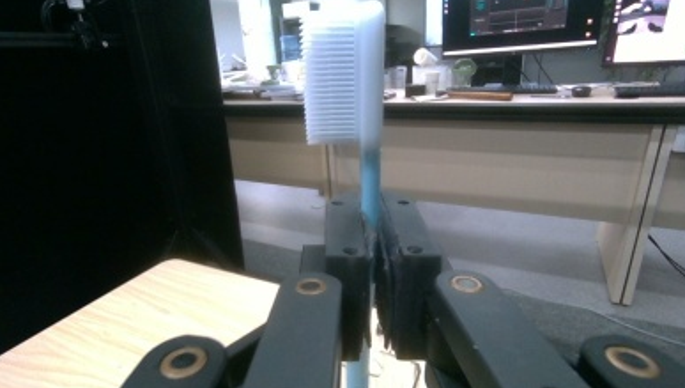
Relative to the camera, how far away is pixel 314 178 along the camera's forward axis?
6.217ft

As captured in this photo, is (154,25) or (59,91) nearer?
(59,91)

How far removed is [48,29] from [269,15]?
2.386 meters

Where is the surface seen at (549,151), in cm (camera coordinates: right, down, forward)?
(71.7, -14.7, 134.9)

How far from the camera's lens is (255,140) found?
1.967m

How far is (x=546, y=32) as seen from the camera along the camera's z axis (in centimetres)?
158.1

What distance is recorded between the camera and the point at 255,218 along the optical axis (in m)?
2.513

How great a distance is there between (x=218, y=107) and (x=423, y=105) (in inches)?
28.71

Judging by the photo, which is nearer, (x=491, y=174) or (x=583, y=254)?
(x=491, y=174)

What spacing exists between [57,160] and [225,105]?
21.53 inches

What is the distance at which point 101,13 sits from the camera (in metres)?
1.212

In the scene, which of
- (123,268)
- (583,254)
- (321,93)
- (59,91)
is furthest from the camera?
(583,254)

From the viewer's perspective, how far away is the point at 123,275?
1.410 metres

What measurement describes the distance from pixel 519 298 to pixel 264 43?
2878mm

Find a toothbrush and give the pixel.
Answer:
[370, 162]

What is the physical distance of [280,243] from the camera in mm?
2162

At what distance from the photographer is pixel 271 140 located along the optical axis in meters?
1.921

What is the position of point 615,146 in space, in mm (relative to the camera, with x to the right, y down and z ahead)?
(875, -154, 1253)
